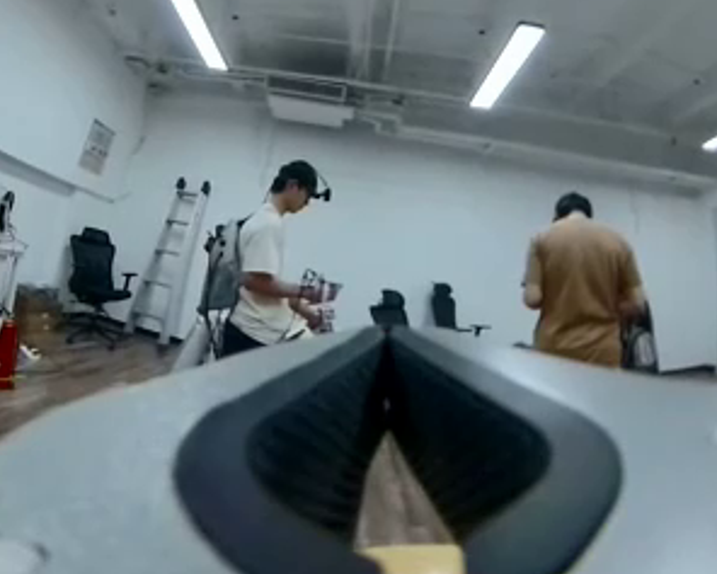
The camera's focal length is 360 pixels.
1. What distance separates the surface at (662, 303) from the camera?
12.6 feet
2. In this picture, how far from the camera is the surface at (652, 199)?
12.6 feet
3. Could you work out the distance between the surface at (662, 303) and the surface at (437, 272)?
9.6 feet
4. Work out how far the surface at (652, 199) is from the surface at (318, 59).
14.7 feet
5. What's the range from the camera to the surface at (260, 115)?
11.7 feet
6. Can you estimate how far the surface at (124, 325) is from the surface at (706, 173)?
22.6 feet
